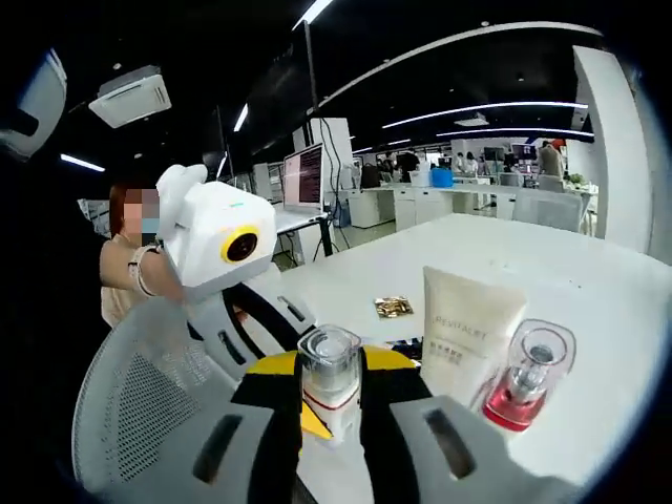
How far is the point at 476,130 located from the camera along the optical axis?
13.565 feet

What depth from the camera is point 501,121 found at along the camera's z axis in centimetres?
346.2

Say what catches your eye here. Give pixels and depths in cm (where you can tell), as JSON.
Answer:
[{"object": "clear-capped red bottle", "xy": [530, 379]}, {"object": "matte cream tube", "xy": [465, 336], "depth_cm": 9.3}]

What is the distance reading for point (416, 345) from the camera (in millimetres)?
283

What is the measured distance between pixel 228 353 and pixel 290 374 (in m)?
0.06

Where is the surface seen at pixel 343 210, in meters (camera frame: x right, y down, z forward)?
(0.196, -0.768, 4.109)

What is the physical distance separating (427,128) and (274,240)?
6010 millimetres

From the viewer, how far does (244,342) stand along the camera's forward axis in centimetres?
12.7

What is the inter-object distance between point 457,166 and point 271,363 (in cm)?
563.7

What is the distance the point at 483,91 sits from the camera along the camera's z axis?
8.092ft

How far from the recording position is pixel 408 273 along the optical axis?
20.20 inches

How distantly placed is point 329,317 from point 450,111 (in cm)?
514.5

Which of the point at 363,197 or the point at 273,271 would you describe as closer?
the point at 273,271

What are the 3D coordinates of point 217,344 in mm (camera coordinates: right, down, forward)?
(-74, 60, 118)

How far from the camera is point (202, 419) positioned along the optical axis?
1.79 inches

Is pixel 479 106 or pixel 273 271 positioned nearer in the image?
pixel 273 271

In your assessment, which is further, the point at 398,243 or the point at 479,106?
the point at 479,106

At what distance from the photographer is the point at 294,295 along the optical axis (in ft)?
0.56
